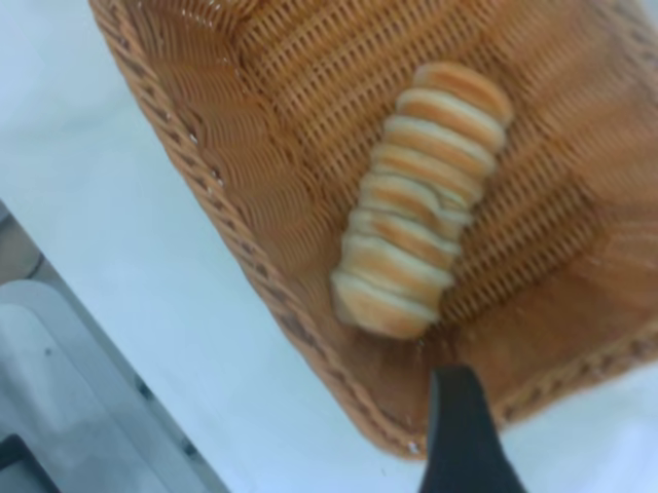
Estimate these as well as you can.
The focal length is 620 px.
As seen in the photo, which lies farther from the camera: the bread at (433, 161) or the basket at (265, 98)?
the basket
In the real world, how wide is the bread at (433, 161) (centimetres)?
roughly 6 centimetres
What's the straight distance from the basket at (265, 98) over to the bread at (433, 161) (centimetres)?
roughly 11 centimetres
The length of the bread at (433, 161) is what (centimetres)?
roughly 14 centimetres
